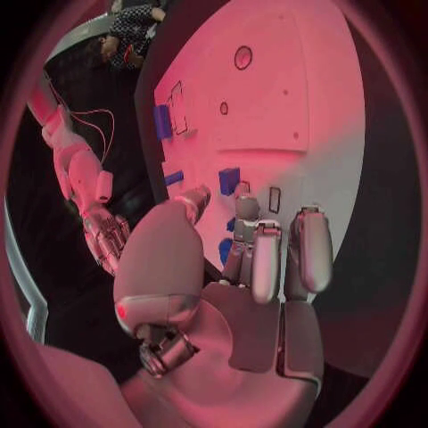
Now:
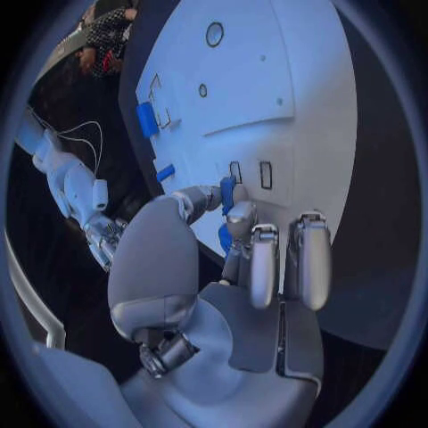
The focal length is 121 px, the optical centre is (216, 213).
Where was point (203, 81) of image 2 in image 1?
[225, 100]
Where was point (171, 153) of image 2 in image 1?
[182, 160]
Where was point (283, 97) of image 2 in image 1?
[300, 132]
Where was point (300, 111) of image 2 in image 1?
[312, 146]
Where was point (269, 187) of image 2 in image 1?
[276, 211]
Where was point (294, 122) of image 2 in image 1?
[306, 156]
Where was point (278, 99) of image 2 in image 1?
[295, 133]
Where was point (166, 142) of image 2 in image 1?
[178, 148]
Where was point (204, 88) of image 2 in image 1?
[226, 107]
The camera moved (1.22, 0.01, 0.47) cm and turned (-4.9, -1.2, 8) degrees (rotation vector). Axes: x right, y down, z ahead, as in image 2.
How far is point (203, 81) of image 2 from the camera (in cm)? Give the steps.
In image 1: (225, 100)
Lens distortion: too large to triangulate
Estimated depth ≈ 10.2 cm
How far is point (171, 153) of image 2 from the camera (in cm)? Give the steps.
In image 1: (182, 160)
Lens distortion: too large to triangulate
Estimated depth ≈ 21.4 cm
